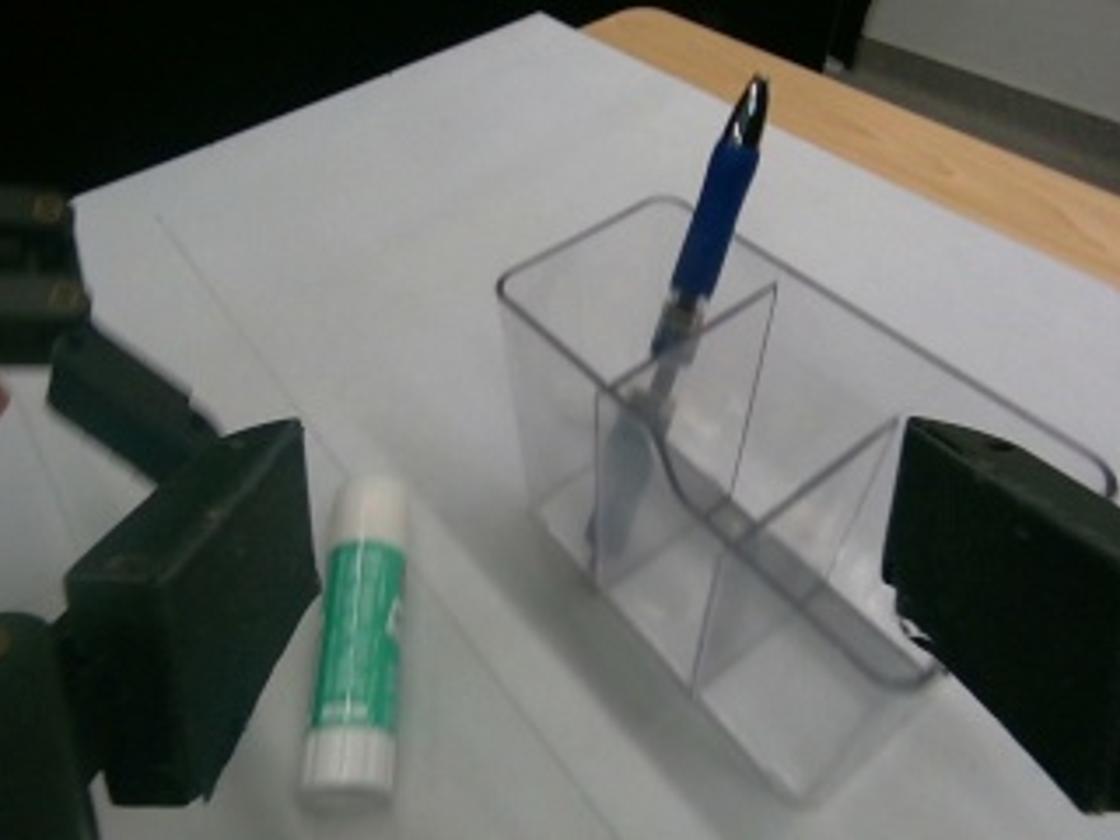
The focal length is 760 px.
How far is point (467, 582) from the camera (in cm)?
25.1
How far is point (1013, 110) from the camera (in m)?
1.555
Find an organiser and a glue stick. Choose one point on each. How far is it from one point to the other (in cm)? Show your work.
Organiser: pixel (687, 533), depth: about 16.8 cm
Glue stick: pixel (355, 708), depth: about 20.2 cm
Gap in the image plane: about 9.6 cm
Depth gap = 20.2 - 16.8 = 3.4 cm
Distance = sqrt(gap in the image plane^2 + depth gap^2) = sqrt(9.6^2 + 3.4^2) = 10.2 cm
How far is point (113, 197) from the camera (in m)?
0.421
